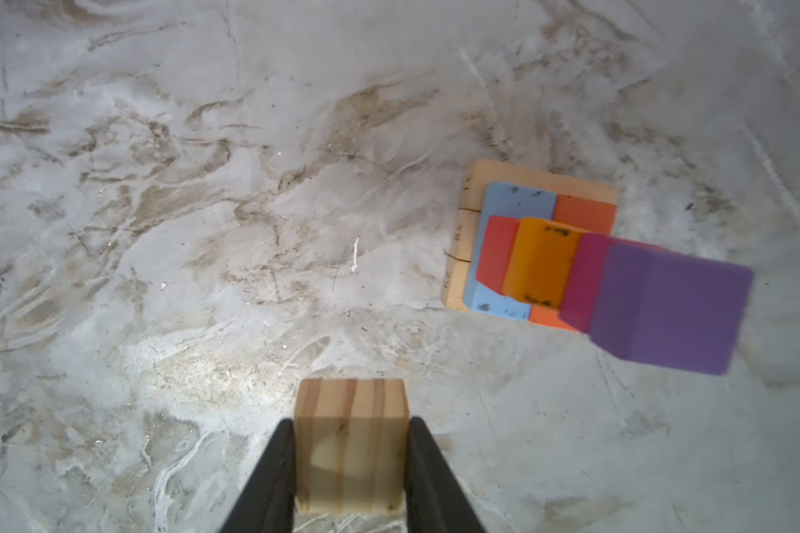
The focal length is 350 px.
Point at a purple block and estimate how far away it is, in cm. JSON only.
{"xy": [672, 300], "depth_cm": 9.2}
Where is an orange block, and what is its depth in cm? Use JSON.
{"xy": [545, 245], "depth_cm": 12.2}
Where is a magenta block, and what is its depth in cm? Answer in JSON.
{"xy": [576, 309], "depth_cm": 11.5}
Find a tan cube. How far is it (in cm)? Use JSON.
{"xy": [350, 414], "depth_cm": 8.7}
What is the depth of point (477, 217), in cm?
18.0
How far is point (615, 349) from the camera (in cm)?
9.8
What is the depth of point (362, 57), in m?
0.185
